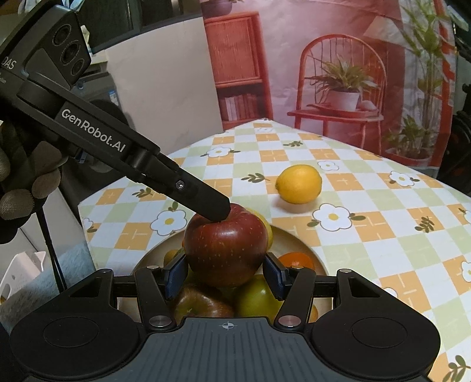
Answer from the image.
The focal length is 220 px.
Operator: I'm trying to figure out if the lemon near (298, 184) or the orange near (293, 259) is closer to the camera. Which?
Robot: orange
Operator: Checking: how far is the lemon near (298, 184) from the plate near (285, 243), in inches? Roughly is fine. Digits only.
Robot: 4
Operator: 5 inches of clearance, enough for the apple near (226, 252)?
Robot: yes
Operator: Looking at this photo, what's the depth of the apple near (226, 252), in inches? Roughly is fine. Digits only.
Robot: 5
